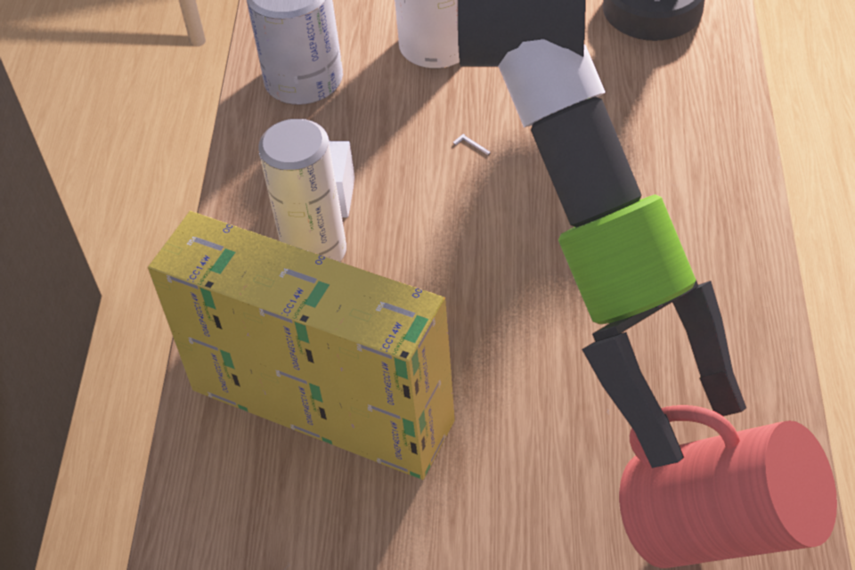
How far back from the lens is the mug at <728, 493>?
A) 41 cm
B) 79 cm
B

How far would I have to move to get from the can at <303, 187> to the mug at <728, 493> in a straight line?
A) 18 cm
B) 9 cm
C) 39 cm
C

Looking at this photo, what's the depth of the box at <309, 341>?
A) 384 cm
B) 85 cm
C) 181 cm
B

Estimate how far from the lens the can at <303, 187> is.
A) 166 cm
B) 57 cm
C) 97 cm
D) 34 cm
C

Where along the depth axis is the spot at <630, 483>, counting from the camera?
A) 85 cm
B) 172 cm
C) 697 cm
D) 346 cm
A

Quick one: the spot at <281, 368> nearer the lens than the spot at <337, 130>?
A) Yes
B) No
A

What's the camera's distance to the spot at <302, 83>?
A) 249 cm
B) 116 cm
B

